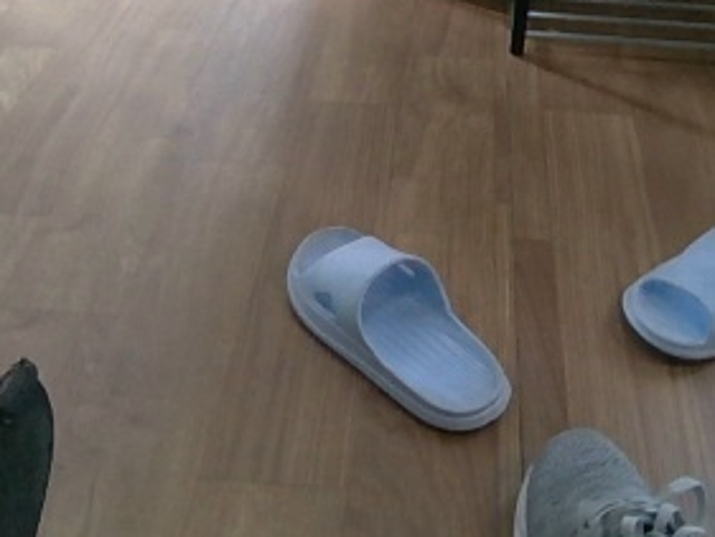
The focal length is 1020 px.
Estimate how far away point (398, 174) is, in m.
1.029
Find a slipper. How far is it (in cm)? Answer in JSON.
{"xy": [372, 299], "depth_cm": 78.4}
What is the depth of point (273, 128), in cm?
110.2
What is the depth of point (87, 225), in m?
0.953
